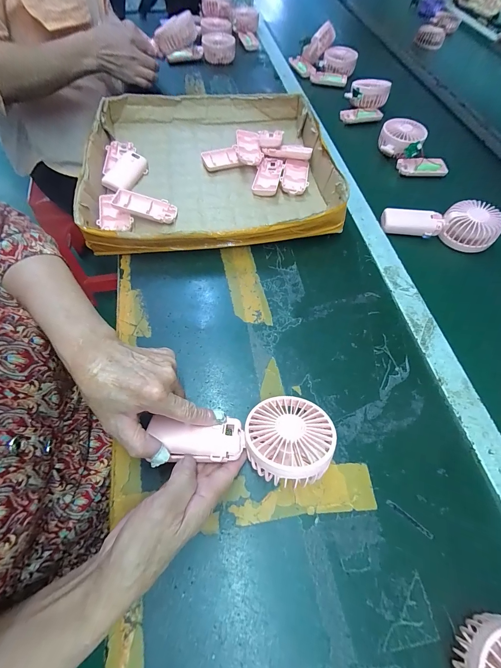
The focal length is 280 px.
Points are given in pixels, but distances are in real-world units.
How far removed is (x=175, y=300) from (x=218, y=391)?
0.149 metres

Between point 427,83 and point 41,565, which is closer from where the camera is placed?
point 41,565

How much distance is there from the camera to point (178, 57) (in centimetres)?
80.2

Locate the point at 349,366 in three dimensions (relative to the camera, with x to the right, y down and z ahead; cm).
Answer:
(12.9, 4.3, 36.8)

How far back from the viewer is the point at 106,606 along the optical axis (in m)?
0.188

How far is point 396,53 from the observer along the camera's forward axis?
3.331 feet

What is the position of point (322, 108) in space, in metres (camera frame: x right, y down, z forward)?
(0.196, -0.614, 0.768)

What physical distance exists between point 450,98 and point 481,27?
77.7 centimetres

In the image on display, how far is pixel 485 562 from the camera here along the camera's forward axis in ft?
0.906

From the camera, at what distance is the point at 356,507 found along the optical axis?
11.52 inches

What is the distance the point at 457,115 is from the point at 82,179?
2.963ft

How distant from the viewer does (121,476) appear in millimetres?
292

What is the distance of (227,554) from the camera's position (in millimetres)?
268

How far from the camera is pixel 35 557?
268 mm

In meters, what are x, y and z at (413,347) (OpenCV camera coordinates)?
(0.223, 0.019, 0.384)

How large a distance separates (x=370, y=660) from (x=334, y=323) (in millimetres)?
333

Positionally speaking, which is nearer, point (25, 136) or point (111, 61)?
point (111, 61)

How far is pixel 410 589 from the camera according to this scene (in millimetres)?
264

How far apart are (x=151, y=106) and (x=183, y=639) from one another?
0.812 meters

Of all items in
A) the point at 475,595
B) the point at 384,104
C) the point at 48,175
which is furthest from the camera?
the point at 48,175

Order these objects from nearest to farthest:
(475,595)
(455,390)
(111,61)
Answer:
1. (475,595)
2. (455,390)
3. (111,61)

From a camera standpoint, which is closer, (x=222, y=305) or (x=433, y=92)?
(x=222, y=305)

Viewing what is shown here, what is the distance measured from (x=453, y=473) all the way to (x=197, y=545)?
28.4 cm
